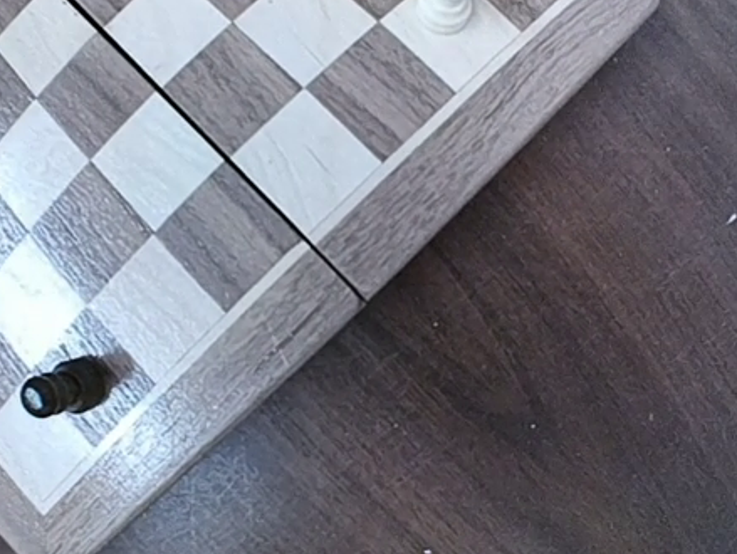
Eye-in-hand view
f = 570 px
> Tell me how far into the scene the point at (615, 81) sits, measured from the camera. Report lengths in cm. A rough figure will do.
18
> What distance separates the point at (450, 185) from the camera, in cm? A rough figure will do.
15
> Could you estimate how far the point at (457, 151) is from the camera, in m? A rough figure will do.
0.15
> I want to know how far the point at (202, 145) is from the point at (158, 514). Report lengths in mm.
124
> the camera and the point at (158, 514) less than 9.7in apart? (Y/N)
Y
